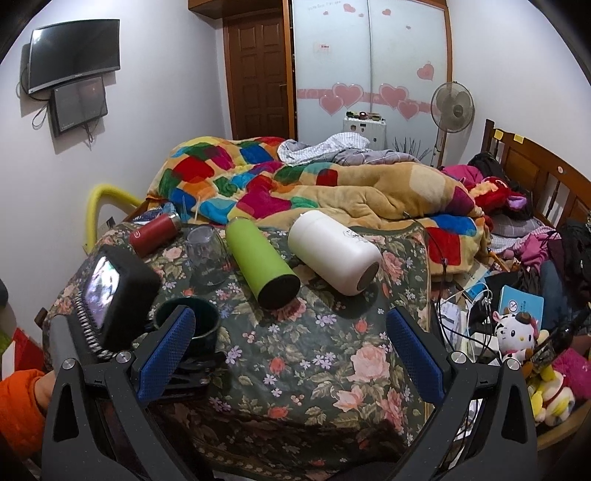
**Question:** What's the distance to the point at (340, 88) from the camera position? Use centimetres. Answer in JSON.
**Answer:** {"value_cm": 167.1}

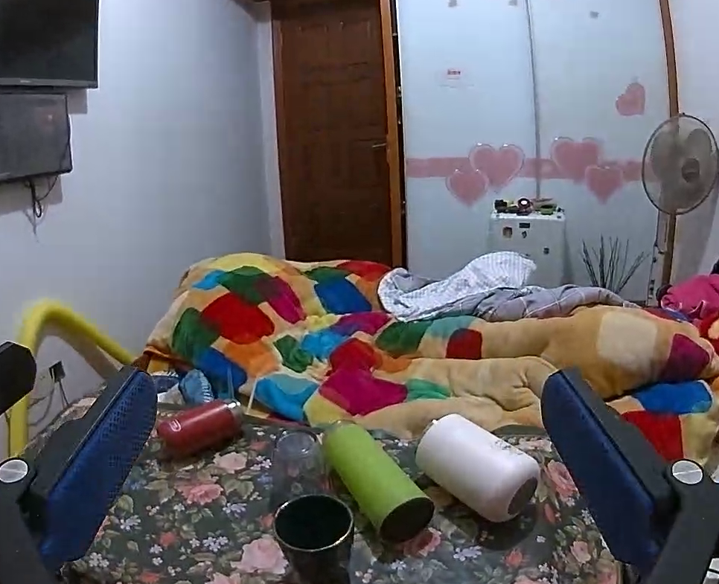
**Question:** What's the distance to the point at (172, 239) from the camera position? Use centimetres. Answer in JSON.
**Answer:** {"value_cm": 211.1}

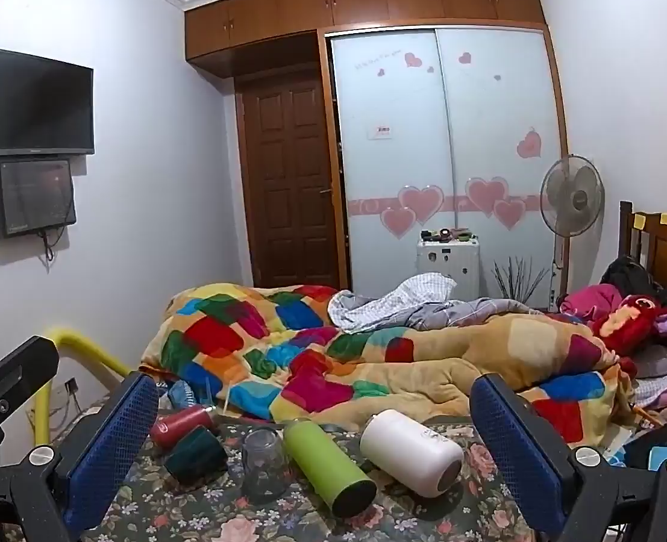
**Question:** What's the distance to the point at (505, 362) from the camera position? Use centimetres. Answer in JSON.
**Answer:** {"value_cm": 76.7}

